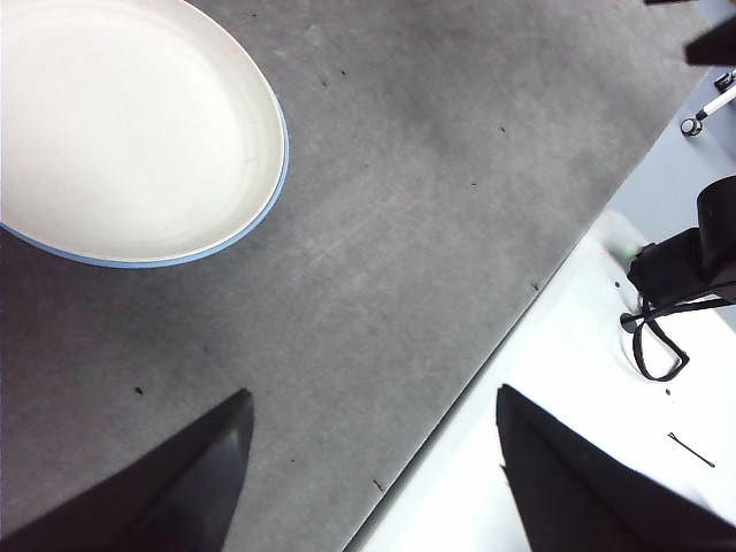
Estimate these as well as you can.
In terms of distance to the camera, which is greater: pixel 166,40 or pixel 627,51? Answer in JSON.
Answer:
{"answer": "pixel 627,51"}
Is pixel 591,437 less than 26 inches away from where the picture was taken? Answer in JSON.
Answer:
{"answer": true}
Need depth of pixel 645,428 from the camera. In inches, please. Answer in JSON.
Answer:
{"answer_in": 17.6}
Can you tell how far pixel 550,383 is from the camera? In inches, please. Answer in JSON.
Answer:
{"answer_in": 16.8}
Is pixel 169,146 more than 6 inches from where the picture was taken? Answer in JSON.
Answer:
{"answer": true}
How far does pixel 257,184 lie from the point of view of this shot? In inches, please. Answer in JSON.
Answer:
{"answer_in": 13.6}
